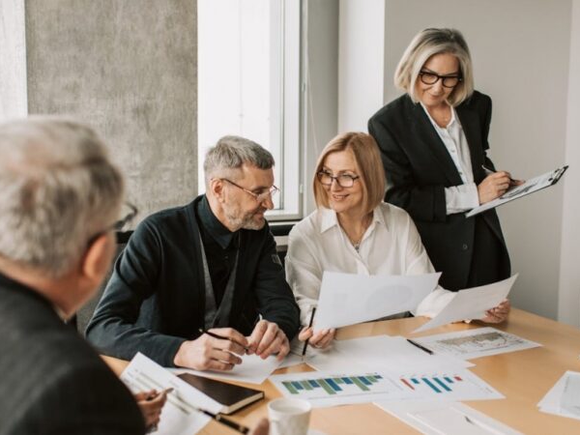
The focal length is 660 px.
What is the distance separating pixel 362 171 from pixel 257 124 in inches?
47.9

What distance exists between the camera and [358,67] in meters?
3.19

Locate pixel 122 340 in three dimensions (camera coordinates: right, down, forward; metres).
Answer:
(-0.42, 0.31, 1.64)

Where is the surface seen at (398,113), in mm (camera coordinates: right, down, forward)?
(430, -411, 2607)

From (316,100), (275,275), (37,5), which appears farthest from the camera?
(316,100)

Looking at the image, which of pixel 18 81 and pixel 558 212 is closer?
pixel 18 81

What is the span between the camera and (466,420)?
4.35ft

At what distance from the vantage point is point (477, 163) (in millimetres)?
2659

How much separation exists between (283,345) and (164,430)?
48 centimetres

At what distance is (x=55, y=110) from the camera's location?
8.48ft

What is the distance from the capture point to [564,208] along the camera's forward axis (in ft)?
12.3

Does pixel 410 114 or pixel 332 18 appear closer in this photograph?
pixel 410 114

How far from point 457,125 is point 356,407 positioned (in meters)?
1.57

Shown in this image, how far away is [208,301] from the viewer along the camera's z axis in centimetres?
198

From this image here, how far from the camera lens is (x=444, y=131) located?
8.55 feet

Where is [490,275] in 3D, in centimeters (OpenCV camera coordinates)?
(81, 24, 265)

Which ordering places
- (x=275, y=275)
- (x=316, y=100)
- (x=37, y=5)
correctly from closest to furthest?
1. (x=275, y=275)
2. (x=37, y=5)
3. (x=316, y=100)

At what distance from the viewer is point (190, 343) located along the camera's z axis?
5.14ft

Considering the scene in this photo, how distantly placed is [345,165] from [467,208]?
0.56m

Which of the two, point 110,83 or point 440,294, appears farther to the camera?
point 110,83

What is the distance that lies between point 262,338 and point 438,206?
3.76 ft

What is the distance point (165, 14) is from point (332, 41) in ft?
2.97

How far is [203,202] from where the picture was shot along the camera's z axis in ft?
6.63
